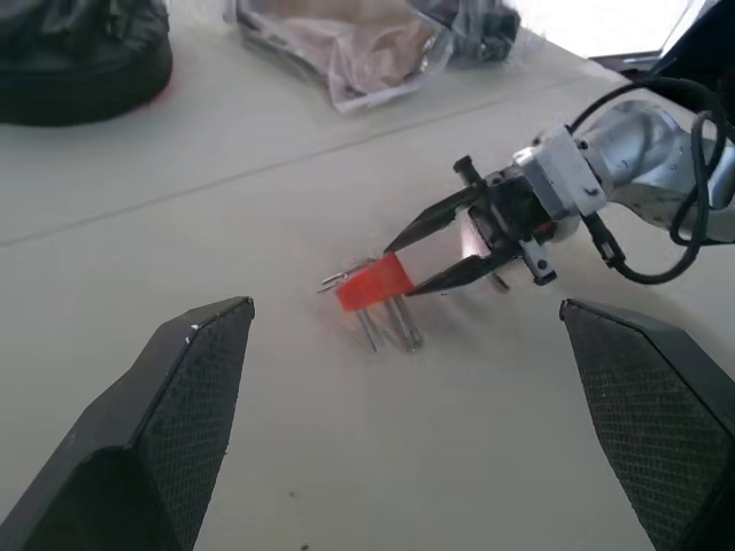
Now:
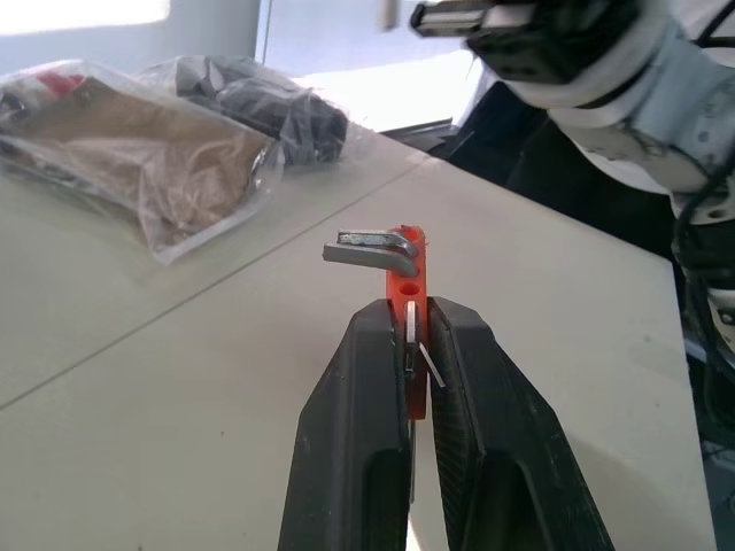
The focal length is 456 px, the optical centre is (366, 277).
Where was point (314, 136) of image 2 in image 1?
[484, 31]
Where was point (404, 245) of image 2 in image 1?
moved
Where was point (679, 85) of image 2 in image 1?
out of view
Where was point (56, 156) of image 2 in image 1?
[276, 28]
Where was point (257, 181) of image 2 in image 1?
[424, 64]
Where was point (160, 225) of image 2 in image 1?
[342, 85]
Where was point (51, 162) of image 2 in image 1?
[272, 31]
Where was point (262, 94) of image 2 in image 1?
out of view
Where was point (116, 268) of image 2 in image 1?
[307, 114]
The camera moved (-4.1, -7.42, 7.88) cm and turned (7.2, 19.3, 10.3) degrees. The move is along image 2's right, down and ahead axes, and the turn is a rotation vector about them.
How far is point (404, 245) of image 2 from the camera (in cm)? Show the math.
Same point in image 1: it moved, so can't triangulate
Estimated depth ≈ 9.5 cm
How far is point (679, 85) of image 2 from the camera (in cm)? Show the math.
Same point in image 1: out of view, so can't triangulate
Estimated depth ≈ 19.1 cm
